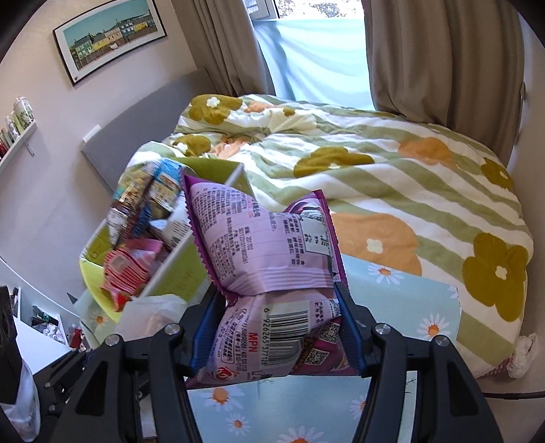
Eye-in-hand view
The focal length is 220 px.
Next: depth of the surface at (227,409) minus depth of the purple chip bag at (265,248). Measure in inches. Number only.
5.2
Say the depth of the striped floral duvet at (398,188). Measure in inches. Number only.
25.3
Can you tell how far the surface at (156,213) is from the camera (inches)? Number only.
13.1
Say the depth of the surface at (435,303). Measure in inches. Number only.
9.9
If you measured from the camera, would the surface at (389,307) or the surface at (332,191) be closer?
surface at (389,307)
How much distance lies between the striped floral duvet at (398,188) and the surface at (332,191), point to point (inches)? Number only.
9.3
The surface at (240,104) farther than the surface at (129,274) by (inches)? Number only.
35.4
